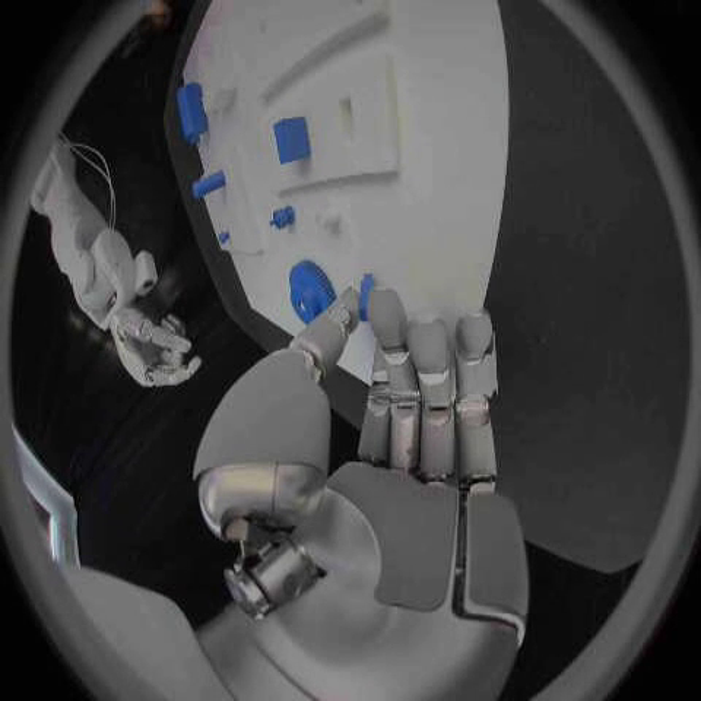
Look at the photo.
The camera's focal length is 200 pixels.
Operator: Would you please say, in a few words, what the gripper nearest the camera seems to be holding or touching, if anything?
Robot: A small, thin blue part
Operator: How far into the scene is the spot located at (308, 286), counting from the camera (meters)? Digits only.
Robot: 0.164
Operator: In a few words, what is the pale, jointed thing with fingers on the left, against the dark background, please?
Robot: Another robot's hand and arm
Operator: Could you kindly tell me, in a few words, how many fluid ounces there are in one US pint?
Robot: 16 US fluid ounces
Operator: Who's closer to the camera, point (202, 227) or point (215, 178)?
Robot: point (215, 178)
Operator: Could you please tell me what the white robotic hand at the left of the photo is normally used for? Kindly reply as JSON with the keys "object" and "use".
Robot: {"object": "robotic hand", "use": "grasping and handling objects"}
